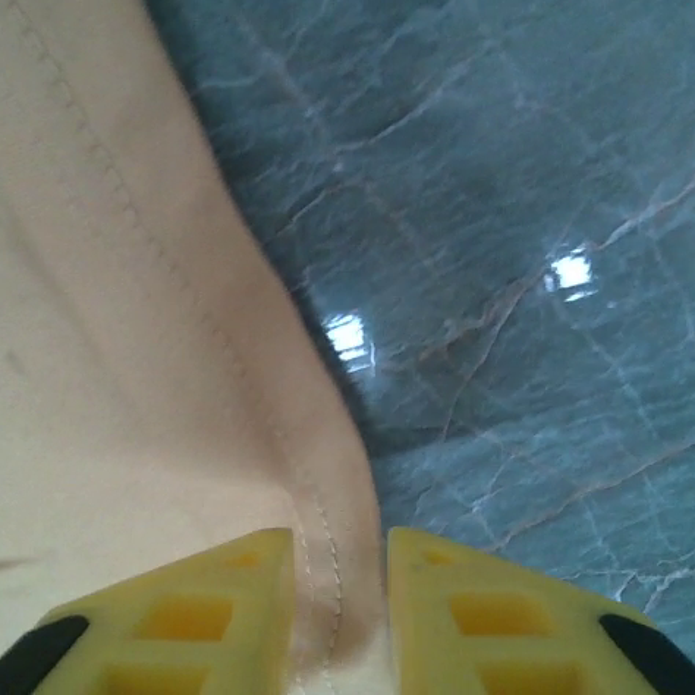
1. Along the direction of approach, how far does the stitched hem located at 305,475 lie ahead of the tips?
Depth-wise, along the approach, the stitched hem located at 305,475 lies in front of the fingers by 0.5 in.
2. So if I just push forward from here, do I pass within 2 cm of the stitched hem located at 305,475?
yep
